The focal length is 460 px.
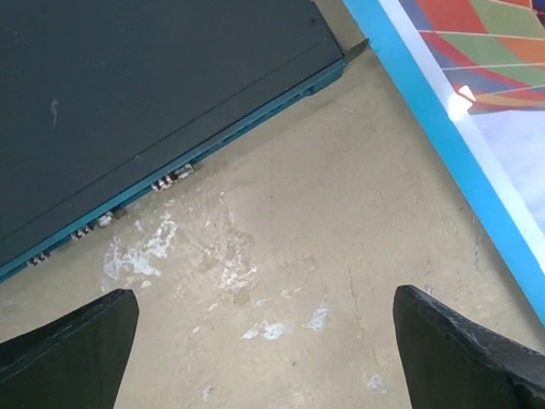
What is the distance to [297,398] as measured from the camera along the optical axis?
358mm

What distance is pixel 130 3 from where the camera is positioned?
309 mm

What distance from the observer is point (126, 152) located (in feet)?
1.03

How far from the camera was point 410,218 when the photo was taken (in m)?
0.35

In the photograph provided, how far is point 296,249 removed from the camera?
0.35 metres

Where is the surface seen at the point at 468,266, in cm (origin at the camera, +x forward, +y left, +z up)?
(34.6, -15.0, -4.8)

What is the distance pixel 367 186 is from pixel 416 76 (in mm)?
87

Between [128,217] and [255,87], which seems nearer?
[255,87]

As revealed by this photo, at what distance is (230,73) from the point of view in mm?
307

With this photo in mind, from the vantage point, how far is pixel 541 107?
333 millimetres

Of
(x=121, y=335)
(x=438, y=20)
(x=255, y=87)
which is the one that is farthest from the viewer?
(x=438, y=20)

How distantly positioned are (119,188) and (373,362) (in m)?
0.23

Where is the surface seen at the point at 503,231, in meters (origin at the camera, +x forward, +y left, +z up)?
(0.336, -0.173, -0.020)

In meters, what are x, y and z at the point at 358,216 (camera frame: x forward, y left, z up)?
(0.350, -0.066, -0.009)

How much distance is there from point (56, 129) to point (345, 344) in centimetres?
26.0

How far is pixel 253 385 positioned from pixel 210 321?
0.201ft

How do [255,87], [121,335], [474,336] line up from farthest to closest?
[255,87] > [121,335] > [474,336]

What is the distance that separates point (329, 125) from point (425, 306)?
0.804ft

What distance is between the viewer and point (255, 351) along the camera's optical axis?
0.36 meters

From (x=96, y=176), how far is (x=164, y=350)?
0.477ft

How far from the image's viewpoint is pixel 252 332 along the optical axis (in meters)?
0.36

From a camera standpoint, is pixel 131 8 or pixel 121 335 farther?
pixel 131 8

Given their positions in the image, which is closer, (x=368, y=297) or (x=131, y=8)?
(x=131, y=8)
